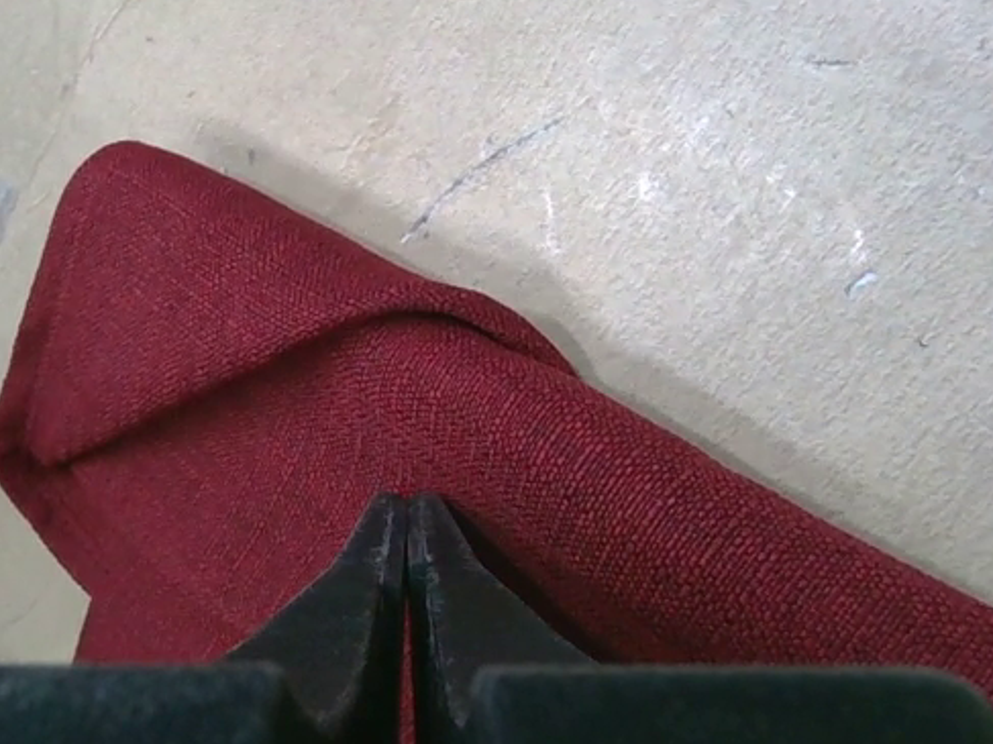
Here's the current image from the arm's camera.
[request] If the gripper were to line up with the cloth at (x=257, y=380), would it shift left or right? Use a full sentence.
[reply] With the gripper as reference, the cloth at (x=257, y=380) sits to the left.
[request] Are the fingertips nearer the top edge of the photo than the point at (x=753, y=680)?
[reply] Yes.
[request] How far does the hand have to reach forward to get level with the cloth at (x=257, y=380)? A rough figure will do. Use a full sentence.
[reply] Looking down the gripper's axis, the fingertips are behind the cloth at (x=257, y=380) by 3 centimetres.
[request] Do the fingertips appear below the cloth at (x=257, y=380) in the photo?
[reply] Yes.
